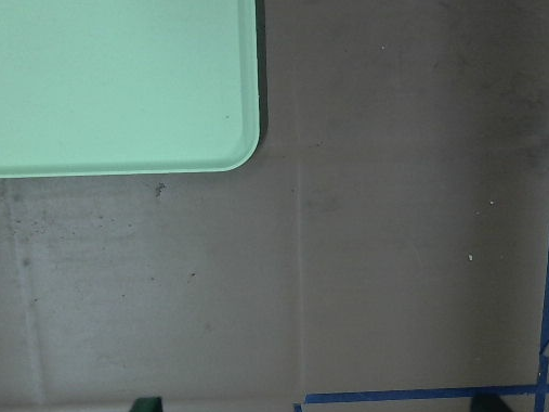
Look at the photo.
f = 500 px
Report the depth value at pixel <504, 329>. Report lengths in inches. About 18.4 inches.
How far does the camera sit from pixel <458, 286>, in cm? The camera is 46.0 centimeters from pixel <458, 286>.
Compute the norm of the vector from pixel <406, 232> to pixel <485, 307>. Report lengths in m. Close to 0.107 meters.
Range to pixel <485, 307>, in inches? Pixel <485, 307> sits about 18.3 inches away.
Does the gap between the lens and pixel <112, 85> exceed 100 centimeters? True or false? false
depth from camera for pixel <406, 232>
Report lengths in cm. 45.0 centimeters or so.
